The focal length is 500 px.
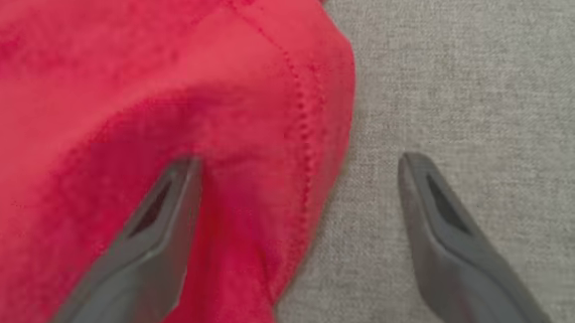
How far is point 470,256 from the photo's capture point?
7.9cm

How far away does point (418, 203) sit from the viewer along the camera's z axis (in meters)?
0.092

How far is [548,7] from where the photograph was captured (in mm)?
156

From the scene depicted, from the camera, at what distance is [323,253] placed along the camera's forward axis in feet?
0.381

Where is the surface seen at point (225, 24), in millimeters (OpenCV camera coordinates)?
(-15, -34, 124)

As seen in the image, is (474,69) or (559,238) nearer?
(559,238)

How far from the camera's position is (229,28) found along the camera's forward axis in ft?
0.401

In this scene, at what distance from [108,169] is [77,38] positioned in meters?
0.042

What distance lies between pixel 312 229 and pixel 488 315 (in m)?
0.050

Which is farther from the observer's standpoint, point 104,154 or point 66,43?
point 66,43

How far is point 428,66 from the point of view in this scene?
5.81 inches

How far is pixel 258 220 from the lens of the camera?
112 millimetres

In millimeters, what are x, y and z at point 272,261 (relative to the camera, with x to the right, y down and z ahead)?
(-3, 22, 111)

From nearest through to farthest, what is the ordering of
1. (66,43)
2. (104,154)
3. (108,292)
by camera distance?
1. (108,292)
2. (104,154)
3. (66,43)

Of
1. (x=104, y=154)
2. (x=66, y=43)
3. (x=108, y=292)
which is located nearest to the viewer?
(x=108, y=292)

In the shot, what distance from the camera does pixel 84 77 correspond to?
12.2cm

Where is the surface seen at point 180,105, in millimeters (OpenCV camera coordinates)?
(-22, -12, 106)

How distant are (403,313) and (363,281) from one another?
0.037 ft

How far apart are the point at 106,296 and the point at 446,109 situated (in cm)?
10.1

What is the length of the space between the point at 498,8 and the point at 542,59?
28 mm

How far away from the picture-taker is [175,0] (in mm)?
129

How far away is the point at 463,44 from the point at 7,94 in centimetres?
12.9

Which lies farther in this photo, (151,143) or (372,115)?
(372,115)
